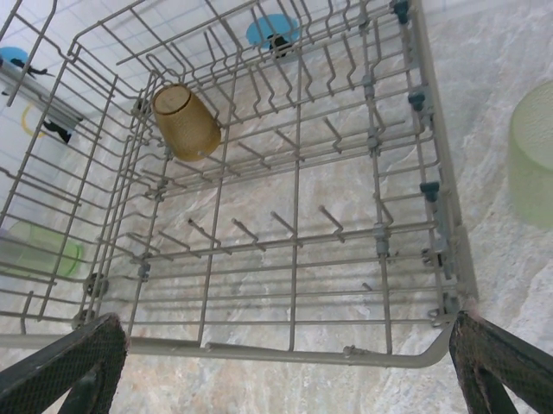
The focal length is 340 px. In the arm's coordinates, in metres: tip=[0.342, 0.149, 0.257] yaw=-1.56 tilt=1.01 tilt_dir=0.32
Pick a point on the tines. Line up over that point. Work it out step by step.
Tines: at (204, 231)
Where the gripper would land: (368, 353)
Error right in the image ≈ -0.243 m
Error up in the image ≈ 0.172 m
Image right, in the arm's axes = (cos(yaw), sin(yaw)) = (cos(-1.56), sin(-1.56)) = (0.011, -1.000)
Image up, in the arm's axes = (-sin(yaw), cos(yaw)) = (1.000, 0.011)
Move = error right * image right + error up * image up = -0.243 * (0.011, -1.000) + 0.172 * (1.000, 0.011) = (0.169, 0.245) m
Goal = tip + move = (0.342, 0.149) + (0.169, 0.245) = (0.511, 0.394) m
Distance to move = sqrt(0.169^2 + 0.245^2) = 0.298 m
Lined up before moving (within 0.02 m)? 0.298 >= 0.02, so no
